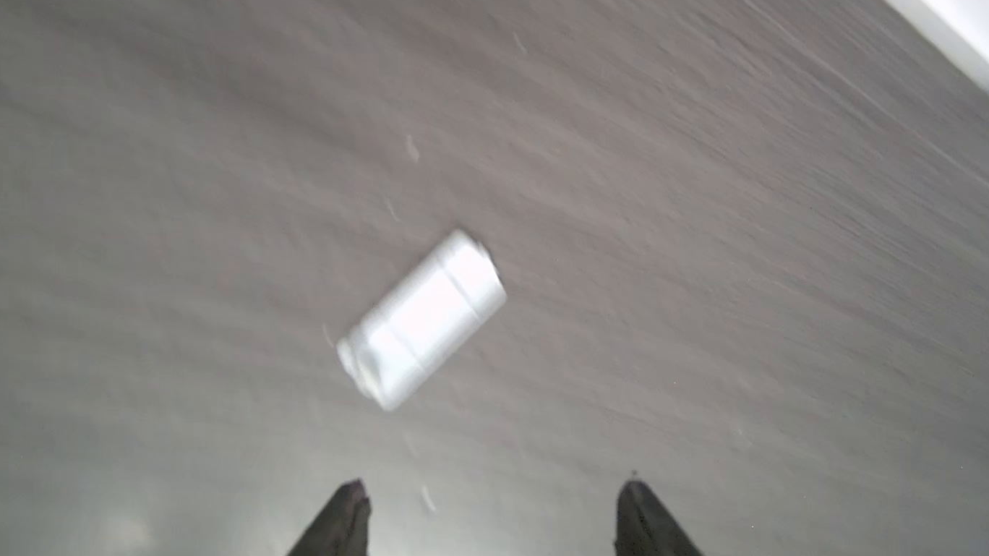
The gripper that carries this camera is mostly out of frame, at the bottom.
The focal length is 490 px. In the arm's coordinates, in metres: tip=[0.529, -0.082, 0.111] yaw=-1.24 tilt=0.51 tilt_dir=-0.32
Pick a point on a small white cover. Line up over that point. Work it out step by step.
Small white cover: at (422, 319)
Spot straight below the gripper: (403, 367)
Gap right in the picture ≈ 0.007 m
Gap up in the picture ≈ 0.017 m
Picture right, in the arm's axes = (cos(yaw), sin(yaw)) = (cos(-1.24), sin(-1.24)) = (0.325, -0.946)
Picture up, in the arm's axes = (-sin(yaw), cos(yaw)) = (0.946, 0.325)
Move = gap right * picture right + gap up * picture up = 0.007 * (0.325, -0.946) + 0.017 * (0.946, 0.325) = (0.018, -0.001) m
Target = tip + move = (0.529, -0.082) + (0.018, -0.001) = (0.547, -0.083) m
Length of the move = sqrt(0.018^2 + (-0.001)^2) = 0.018 m
Lined up before the move (within 0.02 m)? 0.018 < 0.02, so yes
